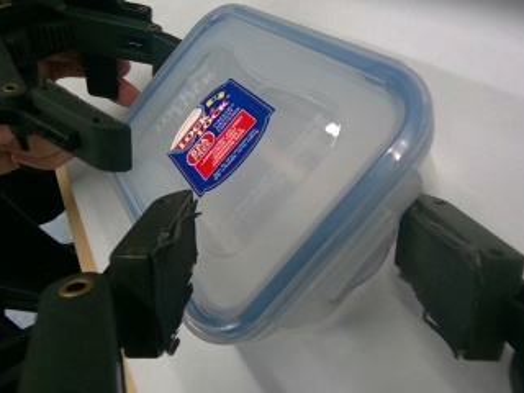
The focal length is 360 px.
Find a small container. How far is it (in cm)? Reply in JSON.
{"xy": [280, 118], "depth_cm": 10.8}
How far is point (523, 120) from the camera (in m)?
0.120
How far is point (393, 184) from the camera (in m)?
0.086
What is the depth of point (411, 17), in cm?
16.2
